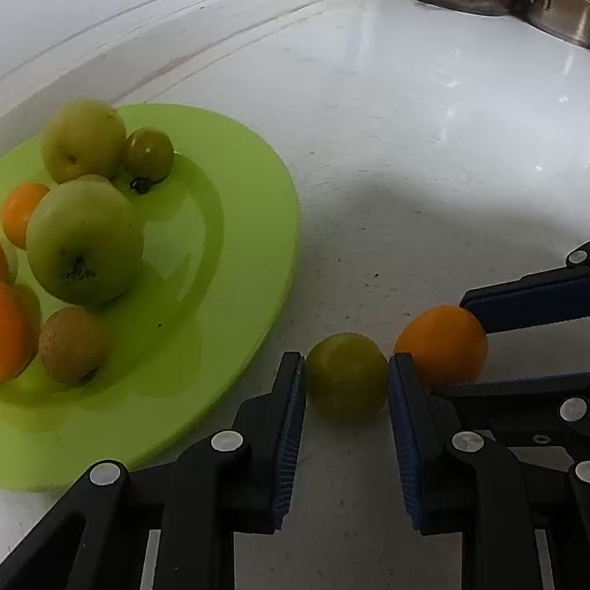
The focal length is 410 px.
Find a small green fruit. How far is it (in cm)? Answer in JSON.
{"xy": [349, 376], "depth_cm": 12.0}
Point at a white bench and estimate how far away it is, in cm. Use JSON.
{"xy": [485, 129], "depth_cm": 26.6}
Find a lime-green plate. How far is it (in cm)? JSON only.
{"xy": [245, 289], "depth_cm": 15.0}
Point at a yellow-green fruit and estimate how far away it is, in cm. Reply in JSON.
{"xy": [83, 141], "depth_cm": 16.4}
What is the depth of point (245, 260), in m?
0.160
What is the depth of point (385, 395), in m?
0.127
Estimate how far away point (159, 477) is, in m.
0.068
